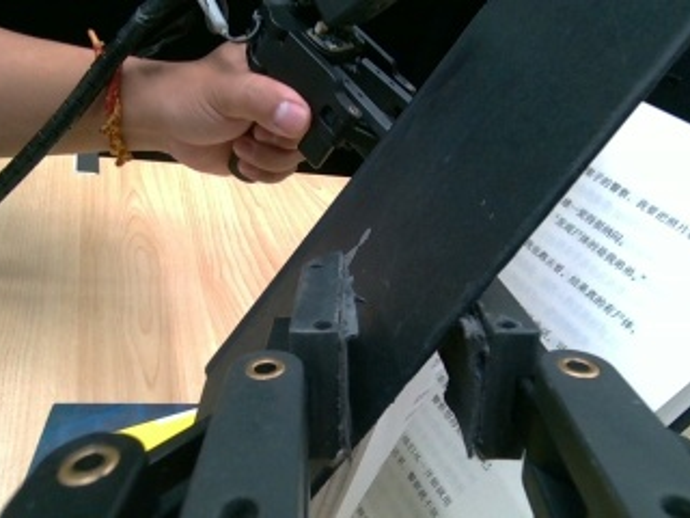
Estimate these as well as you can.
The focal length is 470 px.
The point at (335, 113) sits 22.1 cm from the camera.
The point at (123, 296) sits 36.3 cm from the camera.
The point at (285, 493) sits 4.7 cm from the camera.
The point at (100, 186) sits 47.0 cm from the camera.
The point at (20, 219) sits 39.9 cm from the camera.
The point at (199, 184) sits 52.9 cm from the camera.
